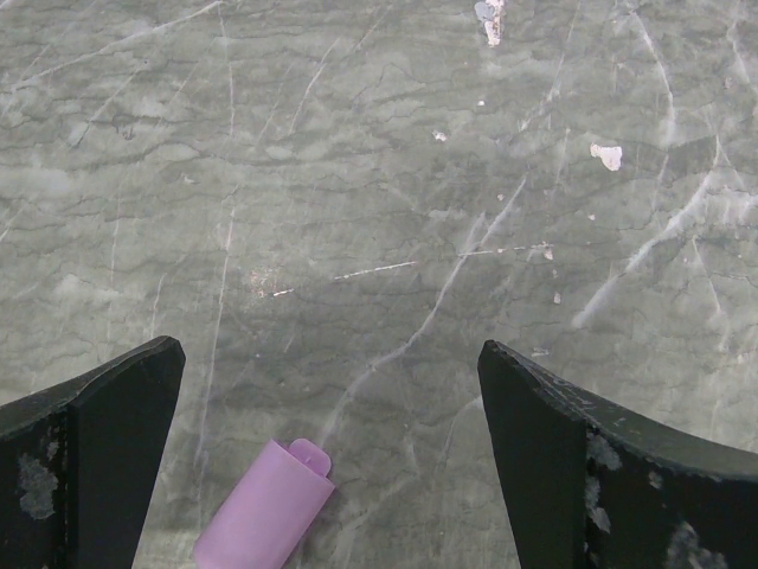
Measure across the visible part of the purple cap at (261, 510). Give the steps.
True size ≈ 2.3 cm
Edges: (233, 489), (300, 538)
Apparent size = √((300 - 233)² + (538 - 489)²) = 83 px
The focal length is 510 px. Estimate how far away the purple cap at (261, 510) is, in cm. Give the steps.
Depth = focal length · true size / apparent size = 510 · 2.3 / 83 = 14.1 cm
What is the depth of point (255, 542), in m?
0.139
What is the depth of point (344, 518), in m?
0.156
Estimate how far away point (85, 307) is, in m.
0.180
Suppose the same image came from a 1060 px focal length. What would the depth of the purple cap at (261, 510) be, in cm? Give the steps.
Depth = focal length · true size / apparent size = 1060 · 2.3 / 83 = 29.4 cm
